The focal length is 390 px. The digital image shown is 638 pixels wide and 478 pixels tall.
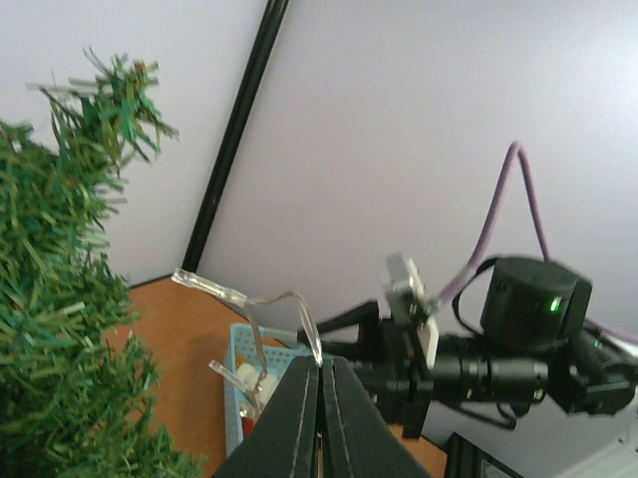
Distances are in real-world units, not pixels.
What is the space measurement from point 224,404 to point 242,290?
36.9 cm

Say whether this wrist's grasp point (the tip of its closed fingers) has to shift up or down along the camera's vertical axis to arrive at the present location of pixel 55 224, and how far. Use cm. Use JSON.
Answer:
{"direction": "up", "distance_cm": 4.1}

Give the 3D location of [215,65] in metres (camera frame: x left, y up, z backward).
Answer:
(0.194, 0.341, -0.754)

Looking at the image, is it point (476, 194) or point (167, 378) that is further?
point (476, 194)

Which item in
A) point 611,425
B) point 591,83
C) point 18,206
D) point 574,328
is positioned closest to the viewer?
point 18,206

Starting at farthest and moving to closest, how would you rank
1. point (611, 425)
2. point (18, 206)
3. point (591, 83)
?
point (611, 425)
point (591, 83)
point (18, 206)

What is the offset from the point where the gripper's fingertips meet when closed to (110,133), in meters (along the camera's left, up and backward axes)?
(0.074, 0.072, -0.041)

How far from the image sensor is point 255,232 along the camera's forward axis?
0.928 meters

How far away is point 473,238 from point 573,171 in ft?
0.638

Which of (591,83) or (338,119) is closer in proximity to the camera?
(591,83)

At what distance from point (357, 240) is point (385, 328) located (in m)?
0.503

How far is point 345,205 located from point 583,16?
502 mm

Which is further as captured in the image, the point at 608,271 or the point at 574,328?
the point at 608,271

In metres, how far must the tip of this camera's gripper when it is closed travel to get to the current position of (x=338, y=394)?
0.023

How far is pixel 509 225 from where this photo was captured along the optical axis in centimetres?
69.7

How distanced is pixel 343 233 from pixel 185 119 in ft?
1.283

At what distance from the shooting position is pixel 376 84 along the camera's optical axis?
0.754 meters

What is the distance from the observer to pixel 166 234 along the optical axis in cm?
88.4

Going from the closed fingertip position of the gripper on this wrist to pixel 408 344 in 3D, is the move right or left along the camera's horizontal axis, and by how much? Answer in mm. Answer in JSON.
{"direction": "right", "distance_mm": 72}

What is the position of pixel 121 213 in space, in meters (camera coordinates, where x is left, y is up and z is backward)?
(0.367, 0.050, -0.732)

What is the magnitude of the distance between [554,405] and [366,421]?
82.8 cm

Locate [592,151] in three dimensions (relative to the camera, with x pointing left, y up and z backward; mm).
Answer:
(-451, 144, -628)

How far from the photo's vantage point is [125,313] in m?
0.230

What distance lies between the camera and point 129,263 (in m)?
0.821

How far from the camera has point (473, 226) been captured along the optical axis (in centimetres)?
72.5

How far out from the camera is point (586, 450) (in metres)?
0.701

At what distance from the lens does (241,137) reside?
2.957 feet
